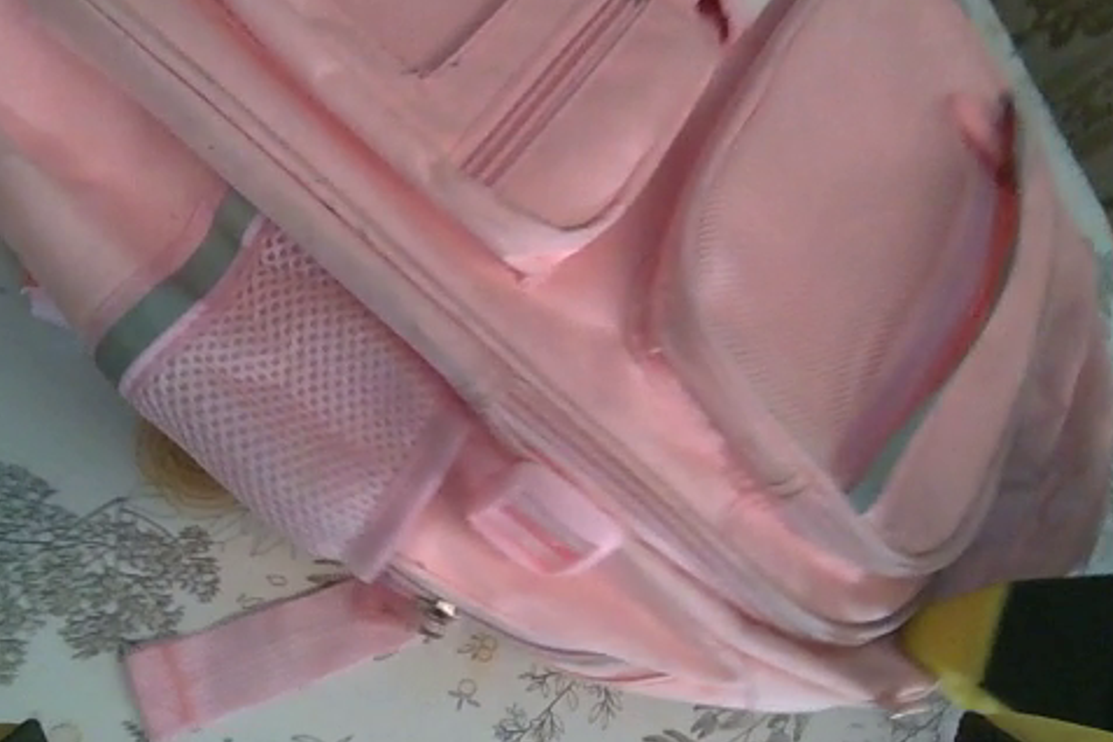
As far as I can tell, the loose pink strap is 26.9 cm from the camera.
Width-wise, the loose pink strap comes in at 2.6 cm.
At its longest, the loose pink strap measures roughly 8.8 cm.
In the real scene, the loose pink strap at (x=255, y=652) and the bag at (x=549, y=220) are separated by 15.5 cm, point to point.
